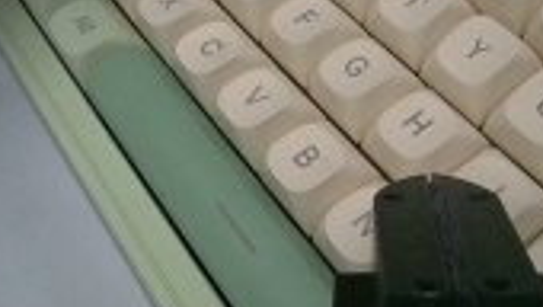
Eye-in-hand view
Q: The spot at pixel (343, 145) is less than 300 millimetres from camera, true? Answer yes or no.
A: yes
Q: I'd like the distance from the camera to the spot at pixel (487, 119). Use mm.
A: roughly 126 millimetres
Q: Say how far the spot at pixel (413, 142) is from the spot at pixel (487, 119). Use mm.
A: roughly 15 millimetres
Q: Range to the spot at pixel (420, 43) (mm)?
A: roughly 137 millimetres
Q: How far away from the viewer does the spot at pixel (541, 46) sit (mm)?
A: roughly 128 millimetres
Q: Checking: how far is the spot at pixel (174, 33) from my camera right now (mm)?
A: roughly 160 millimetres
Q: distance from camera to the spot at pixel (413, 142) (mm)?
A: roughly 124 millimetres
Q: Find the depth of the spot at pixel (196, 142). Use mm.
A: roughly 142 millimetres
